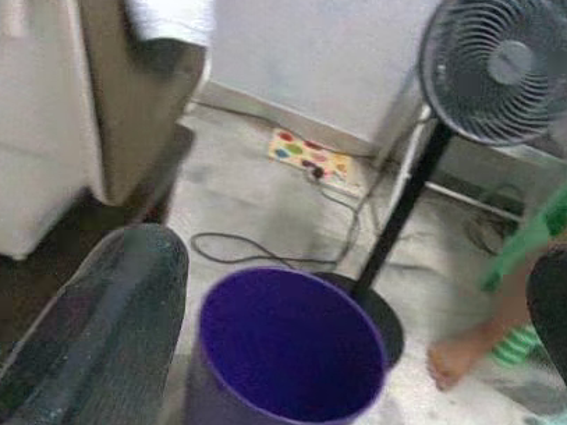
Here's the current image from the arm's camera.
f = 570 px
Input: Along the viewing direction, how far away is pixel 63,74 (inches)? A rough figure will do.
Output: Approximately 16 inches
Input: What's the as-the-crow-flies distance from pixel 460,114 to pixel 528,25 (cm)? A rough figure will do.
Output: Approximately 16 centimeters
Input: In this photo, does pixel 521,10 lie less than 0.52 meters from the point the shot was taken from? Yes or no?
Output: No
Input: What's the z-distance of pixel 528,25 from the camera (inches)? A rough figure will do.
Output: Approximately 32 inches
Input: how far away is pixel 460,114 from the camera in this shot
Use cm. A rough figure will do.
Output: Approximately 87 centimeters
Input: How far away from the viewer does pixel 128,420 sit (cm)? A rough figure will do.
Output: Approximately 7 centimeters
